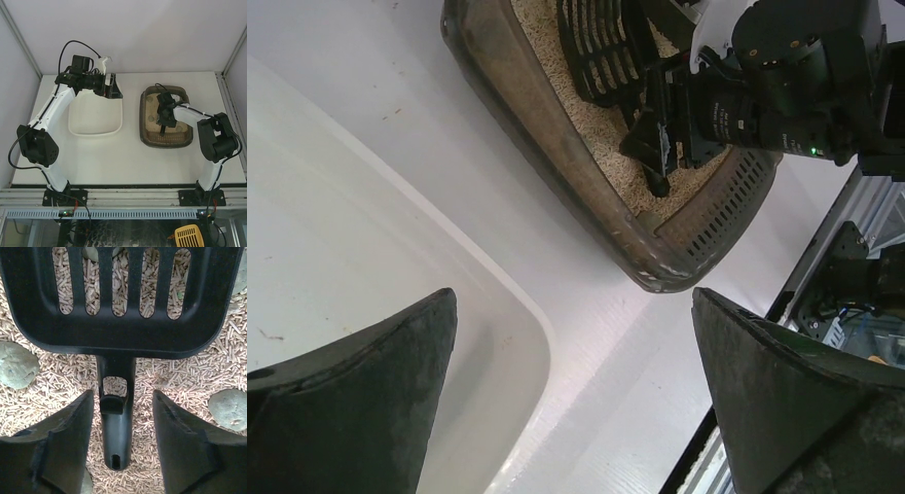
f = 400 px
How far should you strafe to line up with the tub seen at (330, 256)?
[A] right: 19.7 cm [B] left: 19.7 cm
[B]
how much further forward from the jaw tips to the tub seen at (330, 256)
[A] 11.8 cm [B] 6.7 cm [C] 20.8 cm [D] 36.6 cm
[A]
